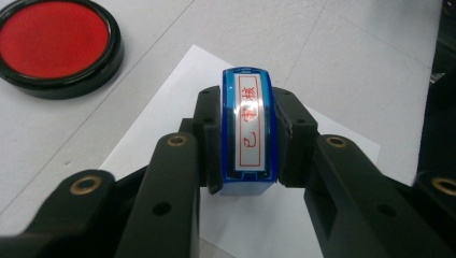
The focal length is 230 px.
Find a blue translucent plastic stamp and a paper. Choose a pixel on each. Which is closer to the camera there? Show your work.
Blue translucent plastic stamp: at (248, 131), depth ≈ 8.0 cm
Paper: at (255, 226), depth ≈ 12.8 cm
Comparison: 8.0 < 12.8
Answer: blue translucent plastic stamp
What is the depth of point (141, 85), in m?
0.146
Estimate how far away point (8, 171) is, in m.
0.116
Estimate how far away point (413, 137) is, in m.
0.170
